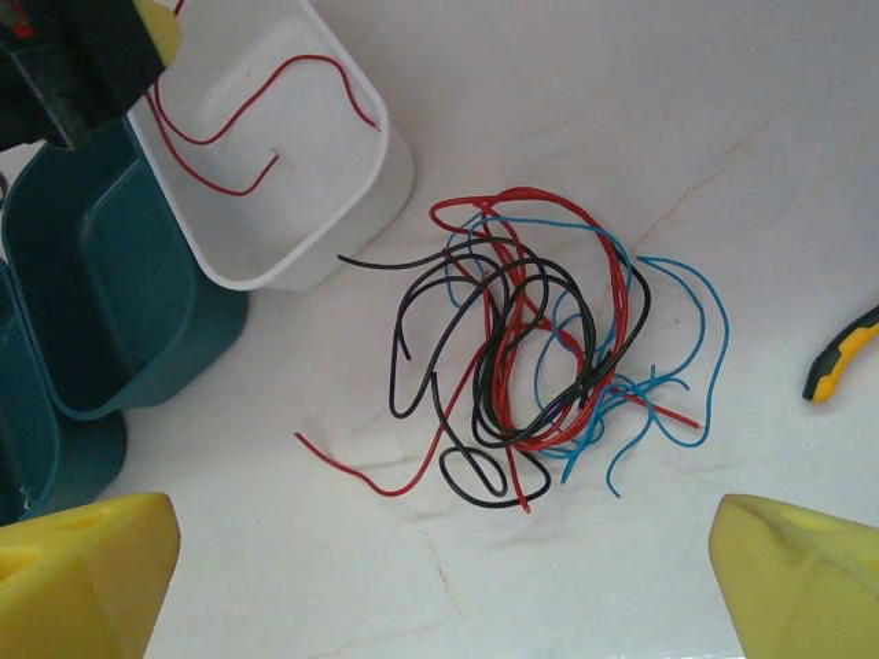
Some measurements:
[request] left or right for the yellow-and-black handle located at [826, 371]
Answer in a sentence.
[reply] Aligning the TCP with the yellow-and-black handle located at [826, 371] requires a shift to the right.
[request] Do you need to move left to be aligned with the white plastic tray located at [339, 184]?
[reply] yes
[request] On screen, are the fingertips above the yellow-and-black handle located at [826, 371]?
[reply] No.
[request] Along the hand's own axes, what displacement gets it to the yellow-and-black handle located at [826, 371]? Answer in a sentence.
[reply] Using the gripper's own axes, the move from the fingertips to the yellow-and-black handle located at [826, 371] is 18.3 cm to the right, 6.0 cm down and 15.2 cm forward.
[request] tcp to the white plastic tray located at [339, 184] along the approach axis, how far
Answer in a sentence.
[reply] To be level with the white plastic tray located at [339, 184], the gripper must still advance 33.6 cm.
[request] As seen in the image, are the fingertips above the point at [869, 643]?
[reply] Yes.
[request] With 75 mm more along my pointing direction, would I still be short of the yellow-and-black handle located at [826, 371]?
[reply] yes
